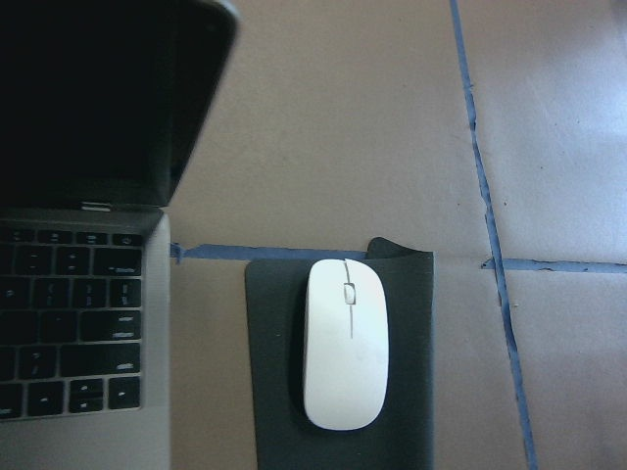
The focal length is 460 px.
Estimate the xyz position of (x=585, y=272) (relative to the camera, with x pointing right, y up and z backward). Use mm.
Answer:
(264, -34, -442)

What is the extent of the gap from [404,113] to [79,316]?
303 mm

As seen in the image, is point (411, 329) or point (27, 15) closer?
point (27, 15)

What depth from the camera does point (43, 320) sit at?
246 millimetres

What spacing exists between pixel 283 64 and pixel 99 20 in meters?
0.279

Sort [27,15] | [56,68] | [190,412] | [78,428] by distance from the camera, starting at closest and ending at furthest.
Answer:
[27,15]
[56,68]
[78,428]
[190,412]

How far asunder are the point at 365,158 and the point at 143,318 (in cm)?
21.2

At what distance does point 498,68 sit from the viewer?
0.478m

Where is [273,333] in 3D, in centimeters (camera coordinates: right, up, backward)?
(-2.7, -6.4, -30.2)

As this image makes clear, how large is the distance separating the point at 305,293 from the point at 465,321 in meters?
0.142

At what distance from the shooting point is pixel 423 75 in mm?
430

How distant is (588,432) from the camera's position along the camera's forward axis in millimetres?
389

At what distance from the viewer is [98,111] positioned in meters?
0.151

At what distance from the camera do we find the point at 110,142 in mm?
177

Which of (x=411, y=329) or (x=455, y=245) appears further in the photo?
(x=455, y=245)

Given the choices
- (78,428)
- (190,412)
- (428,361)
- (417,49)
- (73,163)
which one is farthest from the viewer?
(417,49)

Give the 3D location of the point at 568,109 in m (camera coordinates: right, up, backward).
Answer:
(0.284, 0.143, -0.507)

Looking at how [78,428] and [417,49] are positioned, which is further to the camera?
[417,49]

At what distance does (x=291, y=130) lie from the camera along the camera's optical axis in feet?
1.163

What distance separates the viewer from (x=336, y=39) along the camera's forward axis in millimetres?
399

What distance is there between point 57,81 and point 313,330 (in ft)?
0.666

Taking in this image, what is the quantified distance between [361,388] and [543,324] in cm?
20.3

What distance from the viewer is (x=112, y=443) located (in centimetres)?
24.5
